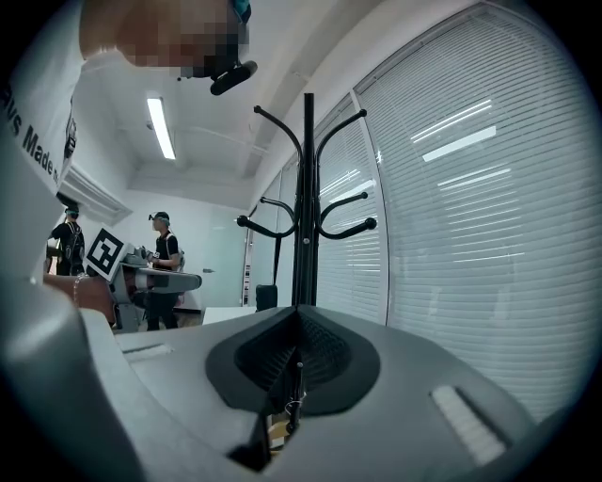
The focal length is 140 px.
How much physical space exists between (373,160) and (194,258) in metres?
3.857

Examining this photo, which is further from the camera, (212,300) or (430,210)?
(212,300)

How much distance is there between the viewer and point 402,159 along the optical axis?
50.9cm

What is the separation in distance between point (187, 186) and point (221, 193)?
96.3cm

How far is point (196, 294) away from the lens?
284.0cm

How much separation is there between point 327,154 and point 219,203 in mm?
3390

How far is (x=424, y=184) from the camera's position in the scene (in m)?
0.431

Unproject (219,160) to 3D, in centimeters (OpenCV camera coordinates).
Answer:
(-207.0, -198.3, 305.5)

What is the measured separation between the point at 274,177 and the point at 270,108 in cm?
139.3

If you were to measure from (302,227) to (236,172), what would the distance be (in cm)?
411.8

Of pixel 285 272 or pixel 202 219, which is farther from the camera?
pixel 202 219

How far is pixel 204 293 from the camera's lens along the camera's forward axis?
2.934 metres

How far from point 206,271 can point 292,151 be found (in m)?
3.214

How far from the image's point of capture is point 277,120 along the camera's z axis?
377mm

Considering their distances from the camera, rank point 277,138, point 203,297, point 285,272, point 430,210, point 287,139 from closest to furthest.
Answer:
point 430,210, point 285,272, point 287,139, point 277,138, point 203,297

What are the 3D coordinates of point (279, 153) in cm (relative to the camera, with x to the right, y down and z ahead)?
(-34.8, -138.0, 210.3)

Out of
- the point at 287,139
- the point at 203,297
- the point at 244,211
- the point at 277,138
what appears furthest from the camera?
the point at 244,211

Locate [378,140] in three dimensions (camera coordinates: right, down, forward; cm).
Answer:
(40.9, -51.7, 60.9)

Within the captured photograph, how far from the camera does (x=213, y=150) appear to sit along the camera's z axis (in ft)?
8.876

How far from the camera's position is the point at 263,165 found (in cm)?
292.6

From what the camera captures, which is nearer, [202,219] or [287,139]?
[287,139]

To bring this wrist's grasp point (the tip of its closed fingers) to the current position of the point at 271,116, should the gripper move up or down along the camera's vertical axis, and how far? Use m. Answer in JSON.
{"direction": "up", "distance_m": 0.451}

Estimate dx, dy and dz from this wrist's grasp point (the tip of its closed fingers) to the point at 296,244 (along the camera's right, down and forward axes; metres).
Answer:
(-0.004, -0.039, 0.241)

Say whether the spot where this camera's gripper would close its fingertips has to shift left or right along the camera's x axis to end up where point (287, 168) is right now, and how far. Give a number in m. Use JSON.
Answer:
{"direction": "left", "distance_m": 0.181}

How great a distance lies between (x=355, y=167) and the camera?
745 mm

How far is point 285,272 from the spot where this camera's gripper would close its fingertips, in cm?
138.1

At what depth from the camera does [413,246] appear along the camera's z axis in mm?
461
